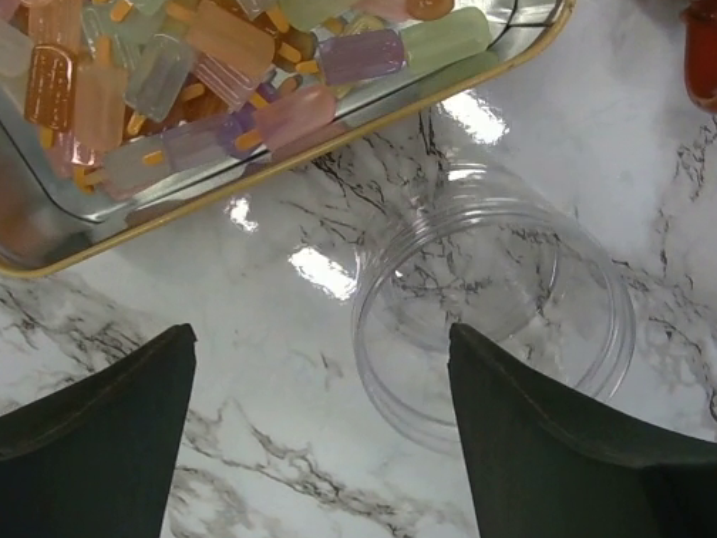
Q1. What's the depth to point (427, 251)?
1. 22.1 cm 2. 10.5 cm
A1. 1. 22.1 cm

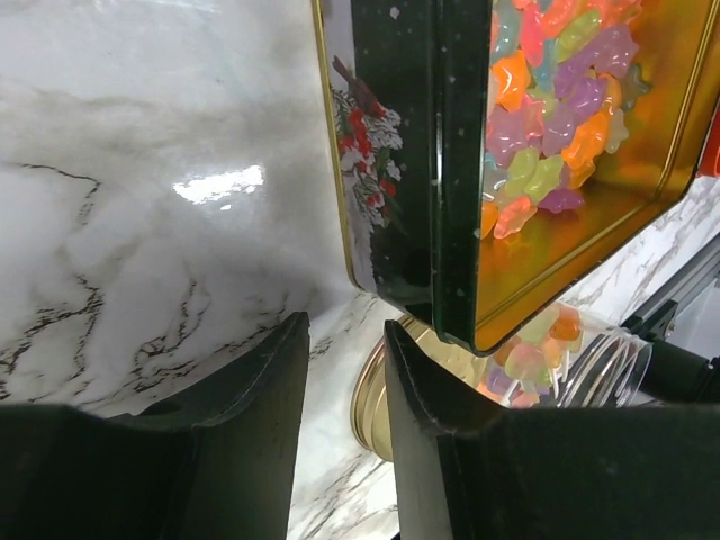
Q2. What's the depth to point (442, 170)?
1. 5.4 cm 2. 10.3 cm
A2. 2. 10.3 cm

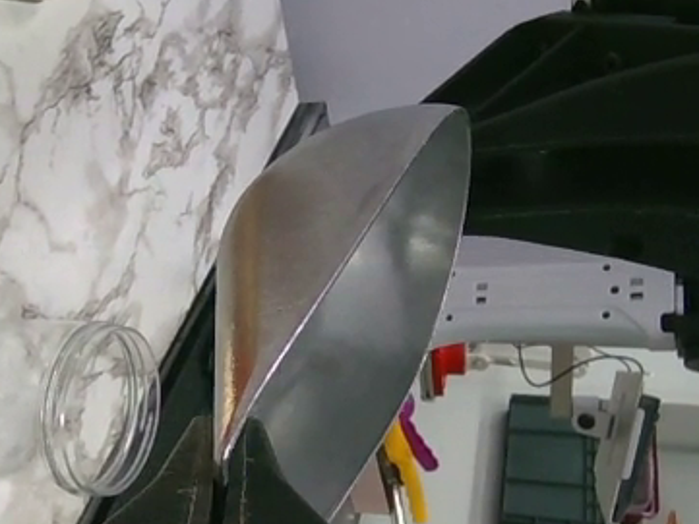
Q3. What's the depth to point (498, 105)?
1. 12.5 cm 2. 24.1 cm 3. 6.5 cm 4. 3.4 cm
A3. 2. 24.1 cm

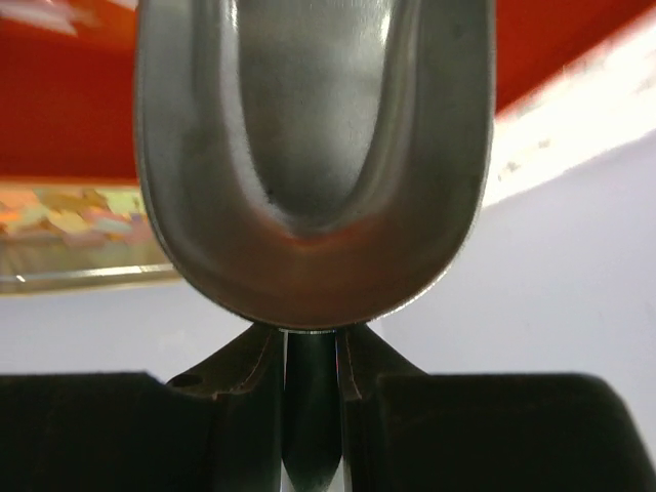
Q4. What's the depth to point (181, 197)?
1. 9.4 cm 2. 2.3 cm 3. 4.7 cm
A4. 1. 9.4 cm

